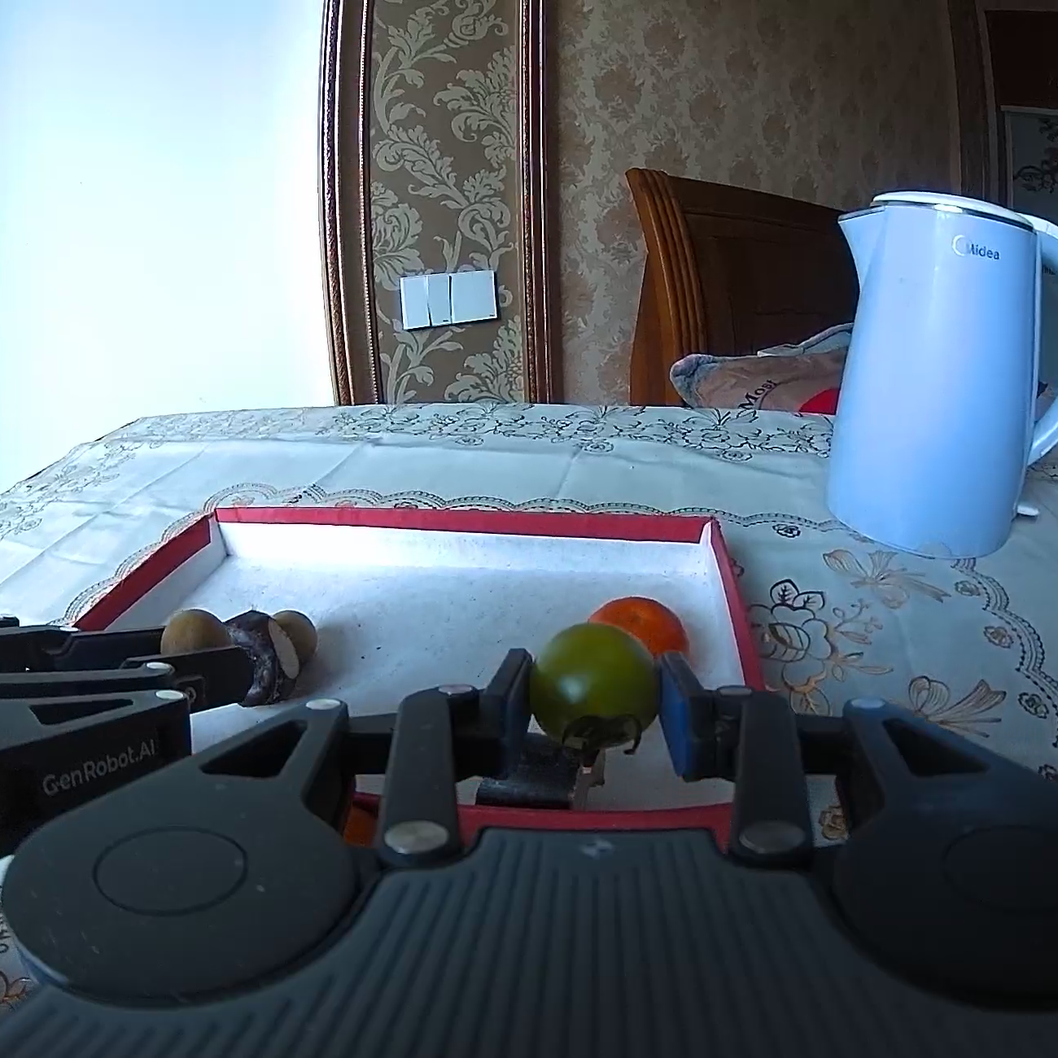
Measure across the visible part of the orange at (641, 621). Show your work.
Actual size ≈ 3.9 cm
Edge pixels: (607, 602), (687, 646)
Size in pixels = √((687 - 607)² + (646 - 602)²) = 91 px
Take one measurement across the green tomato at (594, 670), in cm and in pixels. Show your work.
Actual size ≈ 2.9 cm
Edge pixels: (594, 623), (594, 749)
Size in pixels = 749 - 623 = 126 px
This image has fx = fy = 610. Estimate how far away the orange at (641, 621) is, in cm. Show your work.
Distance = focal length · actual size / size in pixels = 610 · 3.9 / 91 = 26.1 cm
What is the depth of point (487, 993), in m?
0.04
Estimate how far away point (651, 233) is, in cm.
115.3
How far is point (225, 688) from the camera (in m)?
0.16
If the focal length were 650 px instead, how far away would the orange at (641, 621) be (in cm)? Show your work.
Distance = focal length · actual size / size in pixels = 650 · 3.9 / 91 = 27.9 cm
